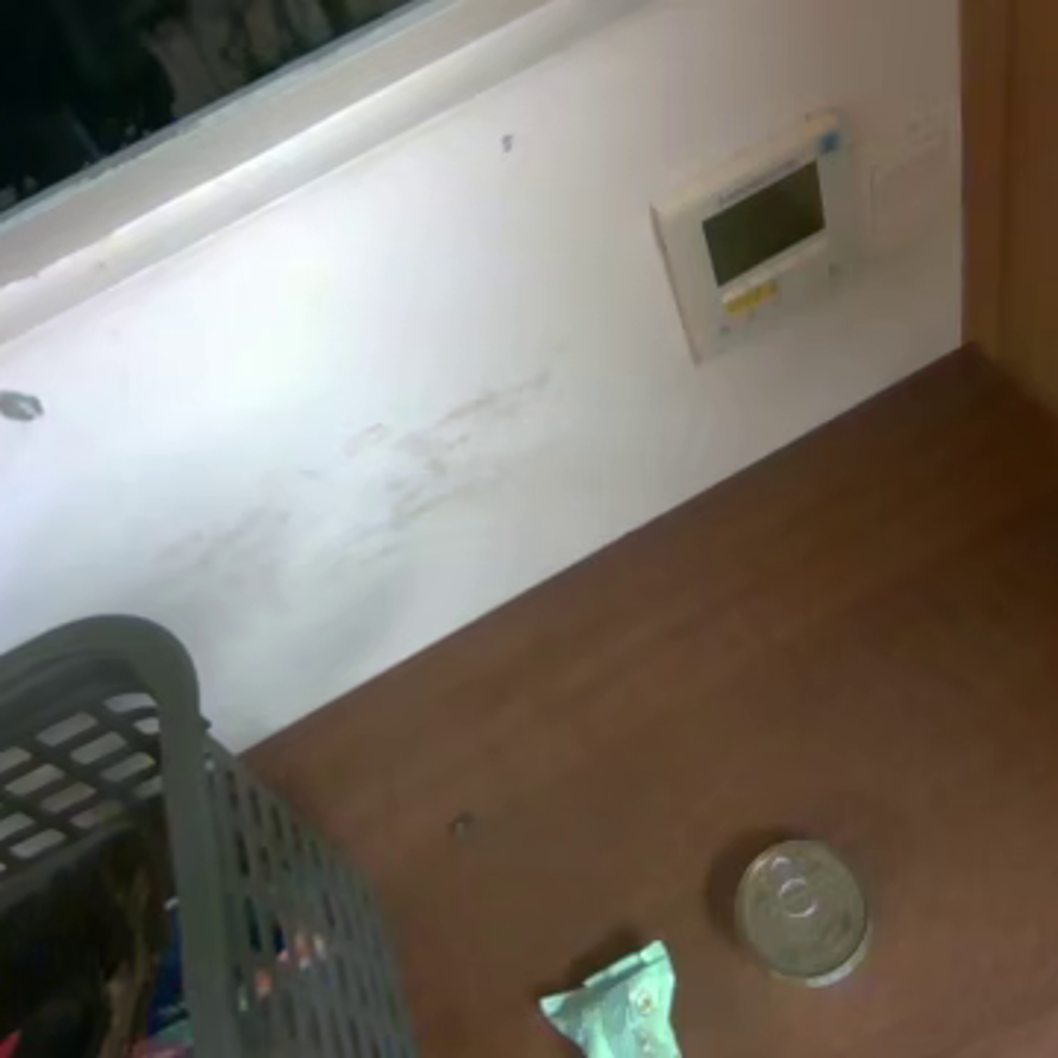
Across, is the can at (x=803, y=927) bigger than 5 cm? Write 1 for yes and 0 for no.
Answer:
1
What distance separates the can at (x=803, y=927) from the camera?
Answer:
~52.9 cm
